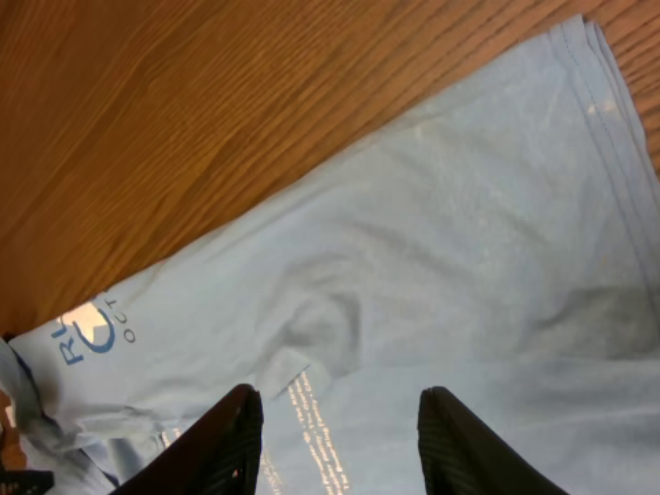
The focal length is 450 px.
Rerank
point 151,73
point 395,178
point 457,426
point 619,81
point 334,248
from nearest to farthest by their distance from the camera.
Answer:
point 457,426, point 619,81, point 395,178, point 334,248, point 151,73

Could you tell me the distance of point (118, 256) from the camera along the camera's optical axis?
414 mm

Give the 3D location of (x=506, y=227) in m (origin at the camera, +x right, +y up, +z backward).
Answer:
(0.099, 0.011, -0.249)

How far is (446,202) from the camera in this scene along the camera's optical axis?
0.861ft

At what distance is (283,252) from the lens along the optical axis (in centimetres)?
32.3

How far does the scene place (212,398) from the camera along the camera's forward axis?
1.257 feet

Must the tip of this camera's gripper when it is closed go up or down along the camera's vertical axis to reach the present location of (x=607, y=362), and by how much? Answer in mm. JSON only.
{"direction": "down", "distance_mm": 27}

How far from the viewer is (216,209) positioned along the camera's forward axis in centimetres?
34.9

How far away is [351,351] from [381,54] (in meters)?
0.194

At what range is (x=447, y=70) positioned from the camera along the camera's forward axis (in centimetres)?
25.0

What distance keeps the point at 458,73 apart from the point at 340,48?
0.078 meters

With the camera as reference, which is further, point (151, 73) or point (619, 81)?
point (151, 73)

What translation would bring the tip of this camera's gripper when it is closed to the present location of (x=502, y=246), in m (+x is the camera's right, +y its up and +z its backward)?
(0.096, 0.035, -0.156)

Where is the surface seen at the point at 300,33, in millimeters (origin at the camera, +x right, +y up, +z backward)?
(-19, 140, -290)

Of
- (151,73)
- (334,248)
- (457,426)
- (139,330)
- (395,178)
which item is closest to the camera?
(457,426)

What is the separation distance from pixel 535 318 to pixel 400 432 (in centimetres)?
12.1

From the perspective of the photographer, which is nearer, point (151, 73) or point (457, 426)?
point (457, 426)

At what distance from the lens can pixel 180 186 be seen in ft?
1.191

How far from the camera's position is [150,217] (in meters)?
0.386

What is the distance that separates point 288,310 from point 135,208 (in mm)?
174

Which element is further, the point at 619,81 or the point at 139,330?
the point at 139,330

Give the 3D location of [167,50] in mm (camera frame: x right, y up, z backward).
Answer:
(-127, 154, -347)

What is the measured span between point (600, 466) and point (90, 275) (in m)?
0.444

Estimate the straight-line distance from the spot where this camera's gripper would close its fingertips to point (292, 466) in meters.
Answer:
0.294

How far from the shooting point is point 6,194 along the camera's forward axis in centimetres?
49.1

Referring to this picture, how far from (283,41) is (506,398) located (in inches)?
10.51

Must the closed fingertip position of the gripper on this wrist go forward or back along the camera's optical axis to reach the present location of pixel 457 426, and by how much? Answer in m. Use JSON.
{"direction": "back", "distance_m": 0.024}
